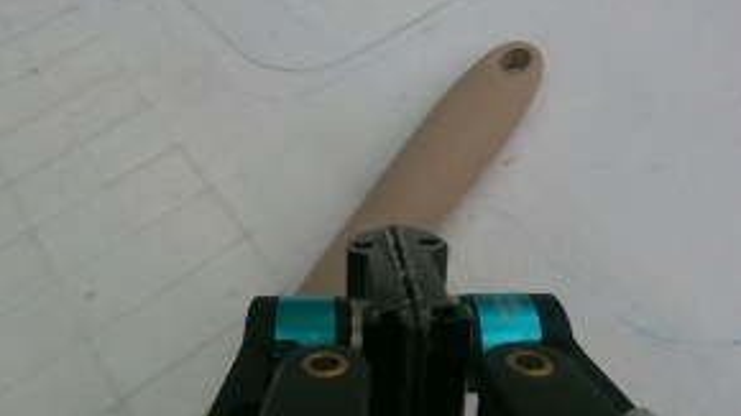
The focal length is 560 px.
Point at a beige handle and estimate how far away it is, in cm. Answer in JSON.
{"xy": [448, 151], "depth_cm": 14.5}
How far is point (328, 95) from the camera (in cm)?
16.9
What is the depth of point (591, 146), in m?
0.155
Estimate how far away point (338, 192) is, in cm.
15.4
